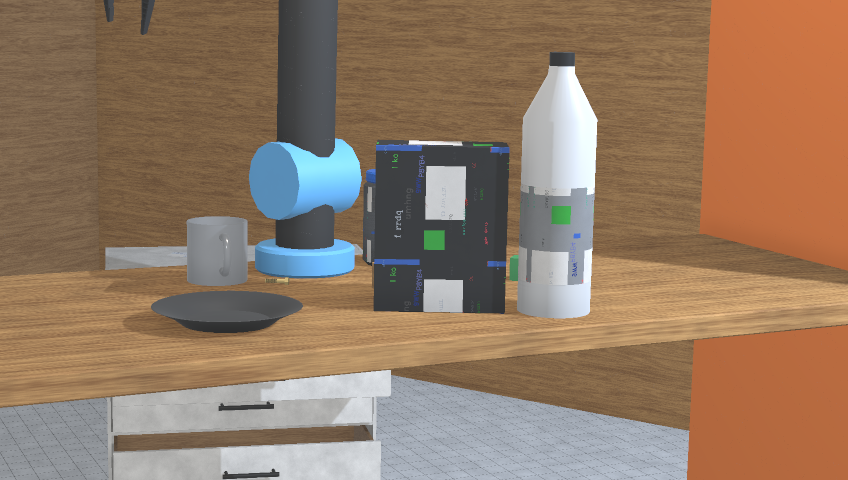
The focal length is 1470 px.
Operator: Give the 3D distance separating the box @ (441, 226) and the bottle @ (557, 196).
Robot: Around 0.14m.
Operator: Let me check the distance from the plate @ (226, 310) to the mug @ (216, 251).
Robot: Around 0.17m.
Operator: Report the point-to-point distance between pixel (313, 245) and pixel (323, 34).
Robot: Around 0.28m.
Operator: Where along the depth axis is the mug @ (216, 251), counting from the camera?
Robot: Around 1.88m.
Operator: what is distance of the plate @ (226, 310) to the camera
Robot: Around 1.72m.
